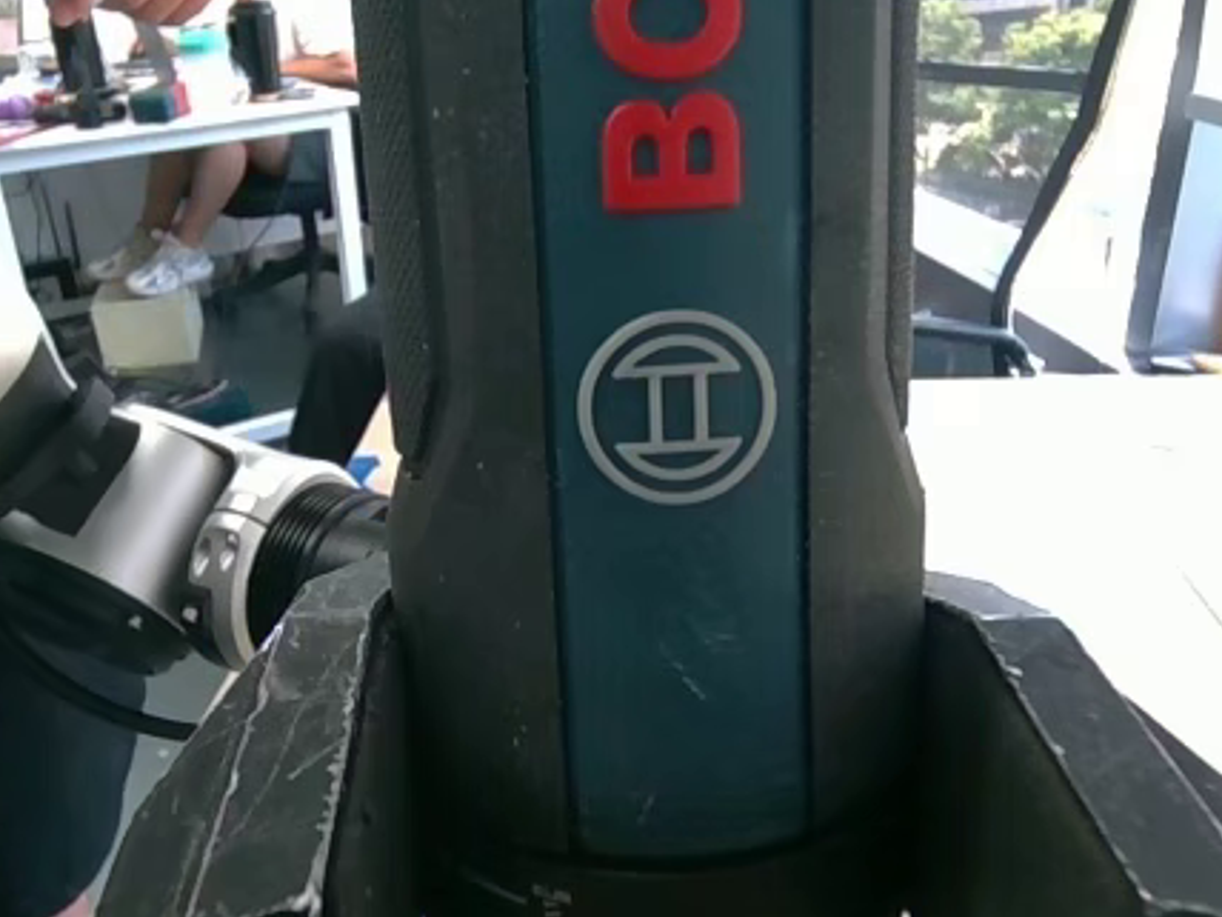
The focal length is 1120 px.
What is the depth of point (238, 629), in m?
0.285
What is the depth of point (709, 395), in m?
0.066
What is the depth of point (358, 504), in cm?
29.2
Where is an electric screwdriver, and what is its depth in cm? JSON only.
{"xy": [638, 355], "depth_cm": 6.6}
